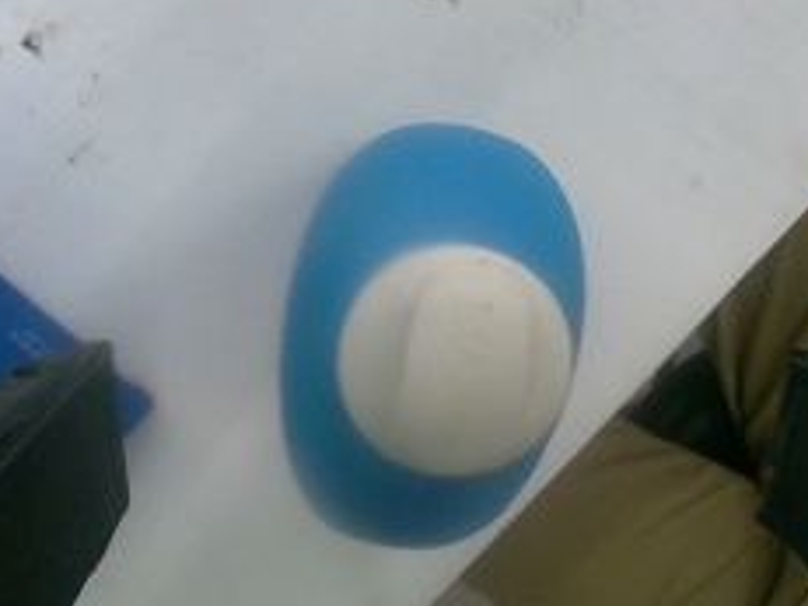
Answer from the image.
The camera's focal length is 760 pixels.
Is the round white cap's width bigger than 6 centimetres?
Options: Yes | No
No
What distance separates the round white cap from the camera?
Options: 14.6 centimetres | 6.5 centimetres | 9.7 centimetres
9.7 centimetres
